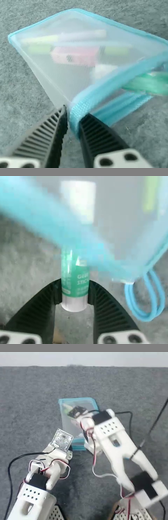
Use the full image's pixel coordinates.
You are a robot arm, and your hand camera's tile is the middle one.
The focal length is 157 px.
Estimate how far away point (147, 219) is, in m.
0.169
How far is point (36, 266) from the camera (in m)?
0.195
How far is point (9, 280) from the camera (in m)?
0.206
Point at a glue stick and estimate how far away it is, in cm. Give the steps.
Location: (75, 288)
Opposite edges: (61, 279), (89, 279)
Size in pixels = 89 - 61 = 28 px
Real size ~ 2.1 cm
Depth = focal length * real size / size in pixels = 157 * 2.1 / 28 = 11.8 cm
